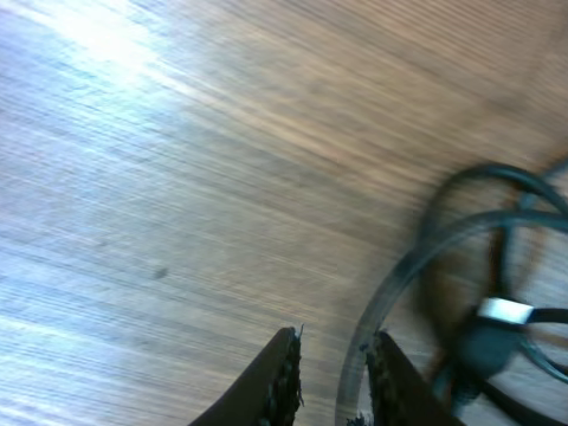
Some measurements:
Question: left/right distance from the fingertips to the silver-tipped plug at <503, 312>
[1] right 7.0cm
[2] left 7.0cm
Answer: 1

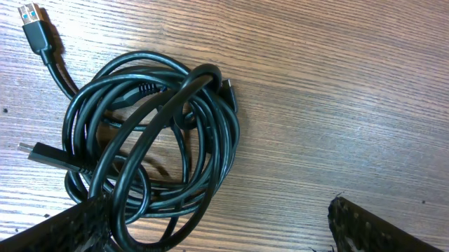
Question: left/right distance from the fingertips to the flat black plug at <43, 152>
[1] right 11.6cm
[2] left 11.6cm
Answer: 2

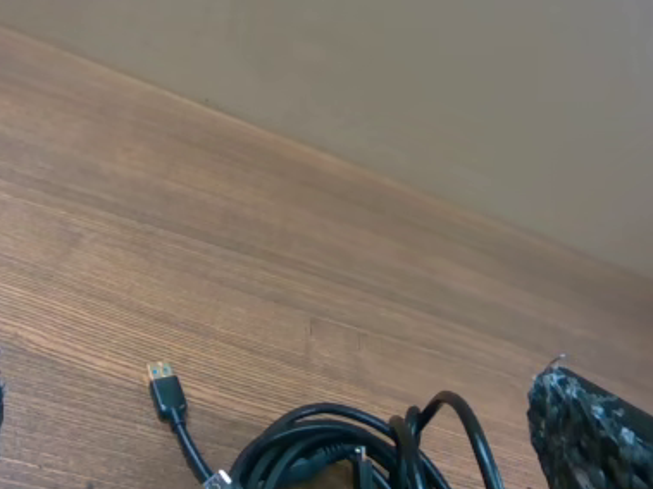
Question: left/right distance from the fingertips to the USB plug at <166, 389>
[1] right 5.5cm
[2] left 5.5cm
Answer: 2

